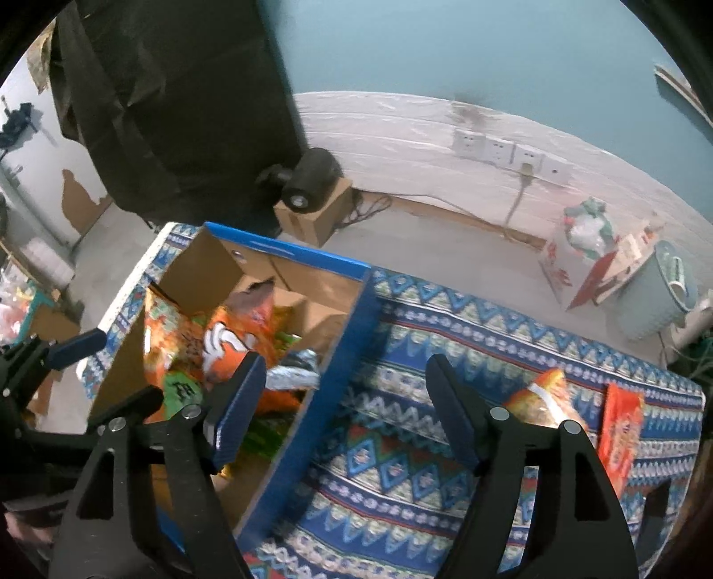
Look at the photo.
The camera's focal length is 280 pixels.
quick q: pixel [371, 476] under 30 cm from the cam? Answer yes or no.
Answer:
yes
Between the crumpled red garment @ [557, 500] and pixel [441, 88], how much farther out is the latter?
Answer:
no crumpled red garment visible
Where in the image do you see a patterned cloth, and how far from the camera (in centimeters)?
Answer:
[401, 468], 22.2 cm
